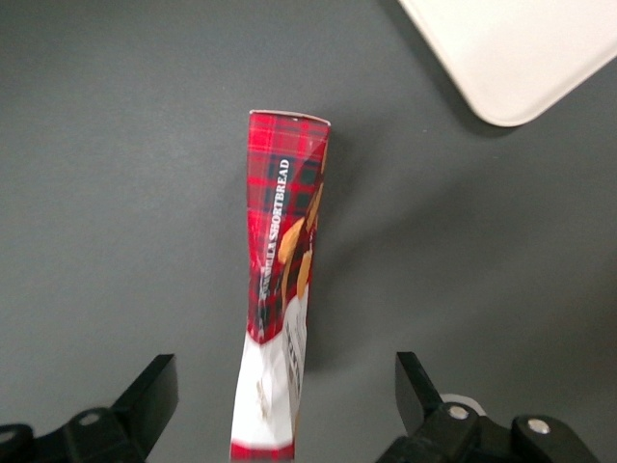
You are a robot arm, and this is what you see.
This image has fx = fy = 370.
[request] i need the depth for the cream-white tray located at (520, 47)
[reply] About 27.0 cm.
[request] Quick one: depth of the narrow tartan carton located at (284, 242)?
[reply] About 19.2 cm.
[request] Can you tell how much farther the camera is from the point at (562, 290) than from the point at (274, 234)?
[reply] About 12.8 cm.
